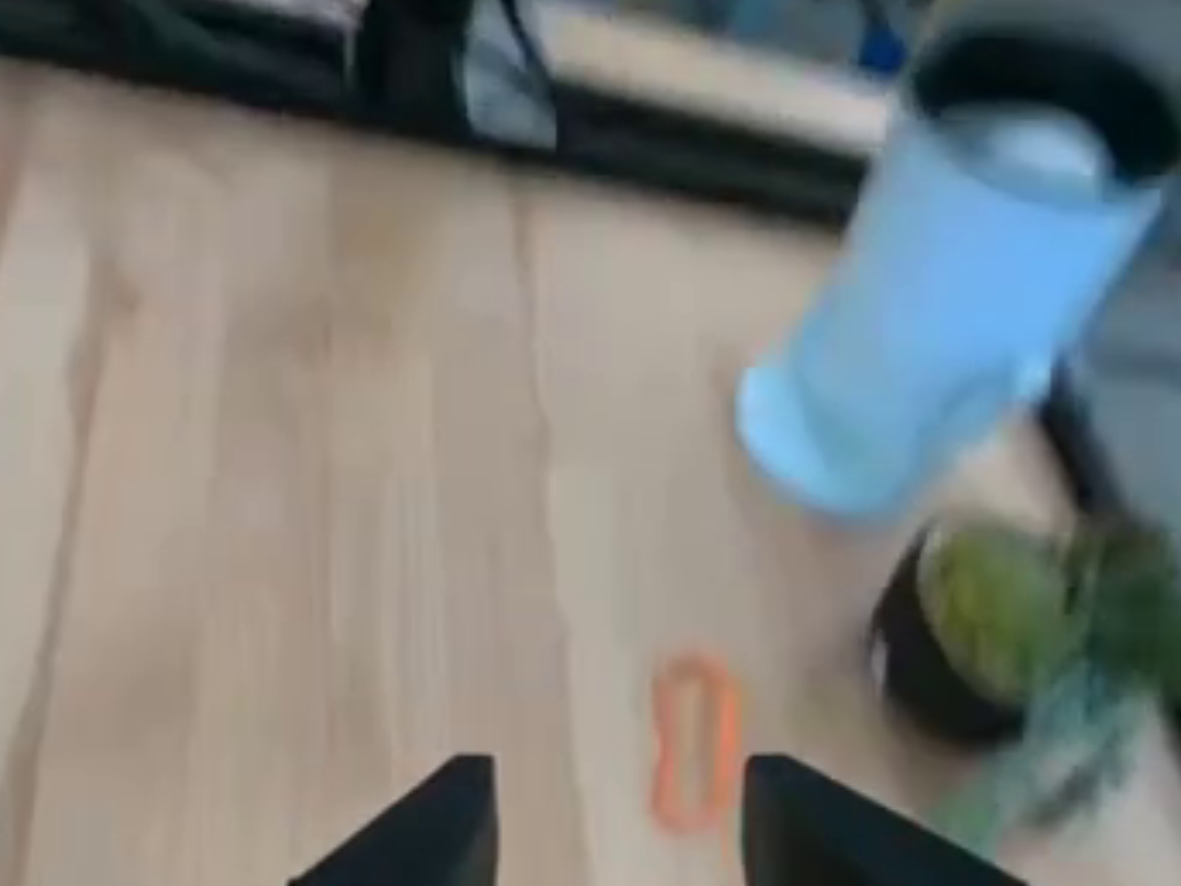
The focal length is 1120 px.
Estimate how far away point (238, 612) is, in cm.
40.5
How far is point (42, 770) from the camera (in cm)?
35.2
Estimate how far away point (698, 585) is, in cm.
47.9
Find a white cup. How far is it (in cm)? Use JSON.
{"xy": [1031, 156], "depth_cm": 39.9}
